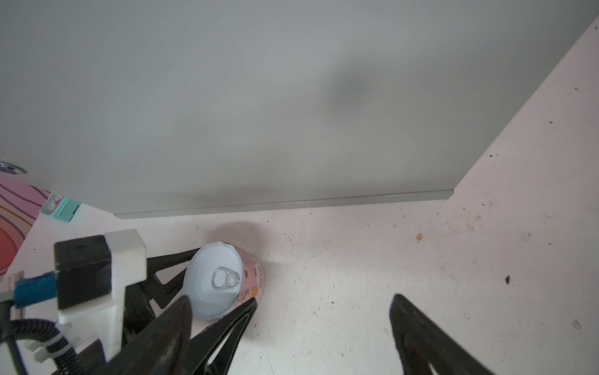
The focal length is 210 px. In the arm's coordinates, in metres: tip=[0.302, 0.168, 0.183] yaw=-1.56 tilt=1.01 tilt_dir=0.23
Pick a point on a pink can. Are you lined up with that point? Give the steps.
Pink can: at (223, 280)
Going straight down, the gripper lands at: (333, 308)
Gap right in the image ≈ -0.108 m
Gap up in the image ≈ 0.026 m
Image right, in the arm's axes = (cos(yaw), sin(yaw)) = (cos(-1.56), sin(-1.56)) = (0.011, -1.000)
Image up, in the arm's axes = (-sin(yaw), cos(yaw)) = (1.000, 0.011)
Move = gap right * image right + gap up * image up = -0.108 * (0.011, -1.000) + 0.026 * (1.000, 0.011) = (0.025, 0.108) m
Goal = tip + move = (0.302, 0.168) + (0.025, 0.108) = (0.327, 0.276) m
Distance to move = sqrt(0.025^2 + 0.108^2) = 0.111 m
Lined up (within 0.02 m)? 0.111 >= 0.02, so no
